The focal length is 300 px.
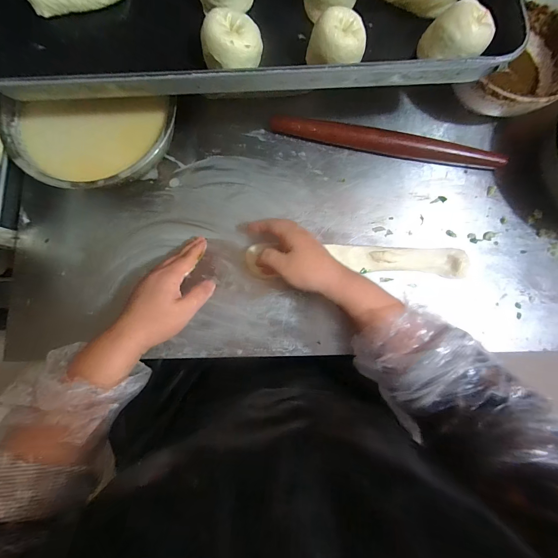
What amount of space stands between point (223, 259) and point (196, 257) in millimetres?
67

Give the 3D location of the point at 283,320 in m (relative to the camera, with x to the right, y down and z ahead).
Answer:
(0.006, 0.057, 0.420)

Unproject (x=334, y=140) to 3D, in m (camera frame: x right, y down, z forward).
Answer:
(0.085, -0.211, 0.440)

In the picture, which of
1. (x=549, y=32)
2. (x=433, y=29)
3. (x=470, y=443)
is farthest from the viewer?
(x=549, y=32)

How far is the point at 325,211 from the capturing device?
0.428m

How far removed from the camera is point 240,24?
0.303m

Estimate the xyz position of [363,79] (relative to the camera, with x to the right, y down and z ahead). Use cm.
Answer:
(9.6, -22.6, 32.4)

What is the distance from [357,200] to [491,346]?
279 mm

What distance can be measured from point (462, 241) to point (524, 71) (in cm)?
25.8

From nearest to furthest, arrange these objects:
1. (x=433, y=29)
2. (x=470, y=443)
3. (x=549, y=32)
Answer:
1. (x=470, y=443)
2. (x=433, y=29)
3. (x=549, y=32)

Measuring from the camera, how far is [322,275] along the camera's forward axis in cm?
32.3

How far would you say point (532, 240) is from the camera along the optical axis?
1.371ft

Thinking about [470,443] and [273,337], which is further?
[273,337]

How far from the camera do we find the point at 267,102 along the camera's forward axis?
1.422 ft

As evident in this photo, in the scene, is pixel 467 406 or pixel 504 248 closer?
pixel 467 406

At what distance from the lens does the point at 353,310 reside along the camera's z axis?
314 millimetres

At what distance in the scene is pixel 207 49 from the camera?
31.4cm

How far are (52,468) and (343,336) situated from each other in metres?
0.322

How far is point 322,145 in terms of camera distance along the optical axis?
44.6 cm

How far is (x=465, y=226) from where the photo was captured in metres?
0.428

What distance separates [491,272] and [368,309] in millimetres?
246

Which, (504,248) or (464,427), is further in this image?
(504,248)

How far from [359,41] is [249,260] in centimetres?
28.4
